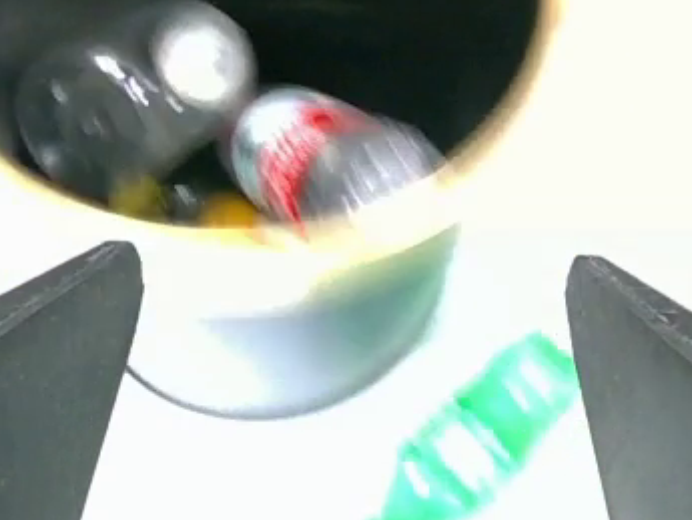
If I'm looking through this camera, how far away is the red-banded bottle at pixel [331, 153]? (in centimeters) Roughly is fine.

approx. 33 centimeters

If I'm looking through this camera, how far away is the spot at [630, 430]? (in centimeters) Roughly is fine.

approx. 11 centimeters

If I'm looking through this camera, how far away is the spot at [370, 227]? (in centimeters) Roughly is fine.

approx. 23 centimeters

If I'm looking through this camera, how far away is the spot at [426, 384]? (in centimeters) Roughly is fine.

approx. 47 centimeters

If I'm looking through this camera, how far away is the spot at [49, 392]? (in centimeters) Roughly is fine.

approx. 12 centimeters

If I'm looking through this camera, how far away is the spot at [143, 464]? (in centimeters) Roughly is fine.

approx. 45 centimeters

